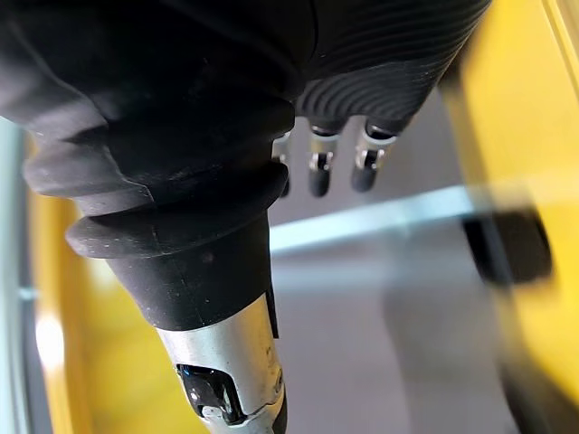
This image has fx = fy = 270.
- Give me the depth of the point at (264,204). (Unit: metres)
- approx. 0.068 m
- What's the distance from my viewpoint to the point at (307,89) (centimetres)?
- approx. 10.0 cm
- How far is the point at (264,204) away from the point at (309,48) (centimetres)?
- approx. 3.9 cm
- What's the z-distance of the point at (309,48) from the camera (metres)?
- approx. 0.066 m
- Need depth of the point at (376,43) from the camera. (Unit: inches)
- approx. 2.8 in
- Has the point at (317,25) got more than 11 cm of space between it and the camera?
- no
